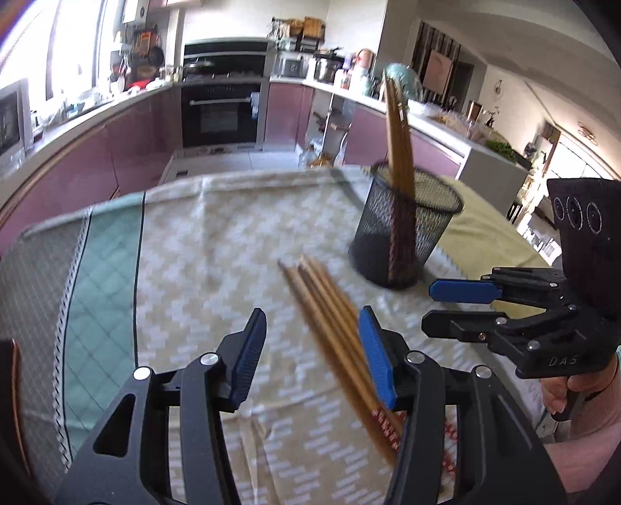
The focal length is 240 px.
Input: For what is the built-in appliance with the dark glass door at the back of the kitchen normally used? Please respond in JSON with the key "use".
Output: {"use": "baking and roasting food"}
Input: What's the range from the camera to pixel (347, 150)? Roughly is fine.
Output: It's roughly 140 cm from the lens.
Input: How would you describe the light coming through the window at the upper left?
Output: Very bright and overexposed
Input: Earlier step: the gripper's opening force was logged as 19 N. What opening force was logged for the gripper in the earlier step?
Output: The logged opening force was 19 N.
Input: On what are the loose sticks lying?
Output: On the patterned tablecloth
